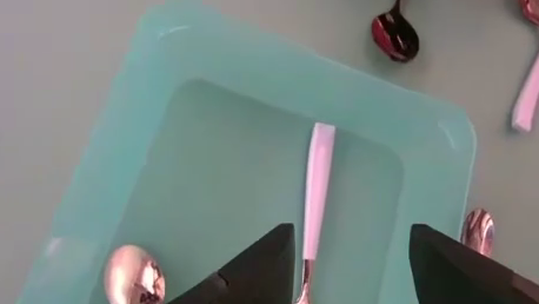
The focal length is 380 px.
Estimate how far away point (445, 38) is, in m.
0.306
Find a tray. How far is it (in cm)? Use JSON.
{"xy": [188, 180], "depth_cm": 23.3}
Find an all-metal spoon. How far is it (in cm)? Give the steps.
Position in the image: (133, 276)
Endpoints: (104, 281), (164, 281)
Size in pixels = 164 - 104 = 60 px
Physical size ≈ 3.2 cm
Distance from the camera = focal length × physical size / size in pixels = 380 × 3.2 / 60 = 20.3 cm
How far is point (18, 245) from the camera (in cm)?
20.3
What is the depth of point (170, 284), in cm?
21.8
